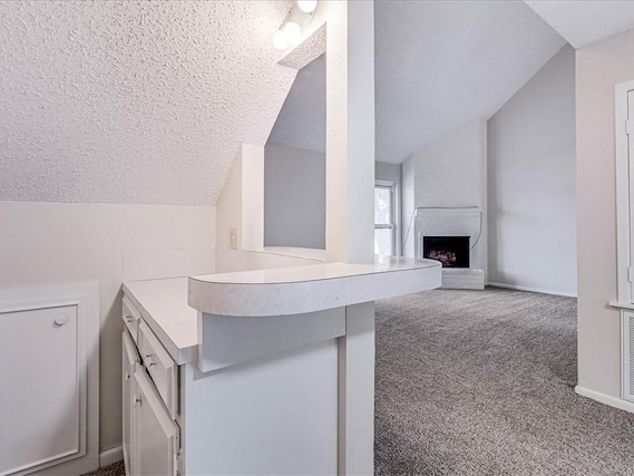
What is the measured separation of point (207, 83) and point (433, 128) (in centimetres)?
508

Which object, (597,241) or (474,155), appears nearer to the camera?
(597,241)

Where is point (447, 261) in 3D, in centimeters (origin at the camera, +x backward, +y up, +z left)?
(-622, -42, -233)

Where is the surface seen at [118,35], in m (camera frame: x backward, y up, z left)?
(-1.28, 0.71, 0.70)

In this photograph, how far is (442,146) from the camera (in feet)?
20.4

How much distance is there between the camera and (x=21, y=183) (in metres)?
1.58

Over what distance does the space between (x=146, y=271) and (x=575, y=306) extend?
4.97 meters

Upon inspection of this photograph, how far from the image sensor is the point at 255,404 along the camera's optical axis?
3.18ft

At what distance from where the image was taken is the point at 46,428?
1682mm

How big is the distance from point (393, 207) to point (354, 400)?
5.96 metres

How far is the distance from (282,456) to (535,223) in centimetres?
583

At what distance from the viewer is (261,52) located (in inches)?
60.9

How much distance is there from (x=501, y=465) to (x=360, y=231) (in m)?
1.27

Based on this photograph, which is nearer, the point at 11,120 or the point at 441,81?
the point at 11,120

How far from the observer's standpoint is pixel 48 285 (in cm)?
170

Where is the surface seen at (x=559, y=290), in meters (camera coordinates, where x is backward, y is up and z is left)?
(-5.23, -0.80, -3.70)

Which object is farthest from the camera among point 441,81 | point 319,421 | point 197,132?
point 441,81

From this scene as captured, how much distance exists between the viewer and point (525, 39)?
457 cm

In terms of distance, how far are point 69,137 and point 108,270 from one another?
2.18 feet

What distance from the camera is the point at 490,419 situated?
1.88 metres

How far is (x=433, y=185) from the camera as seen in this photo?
6.28 meters

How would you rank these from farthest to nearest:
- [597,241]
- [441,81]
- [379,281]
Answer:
[441,81] > [597,241] > [379,281]

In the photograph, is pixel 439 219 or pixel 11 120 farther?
pixel 439 219
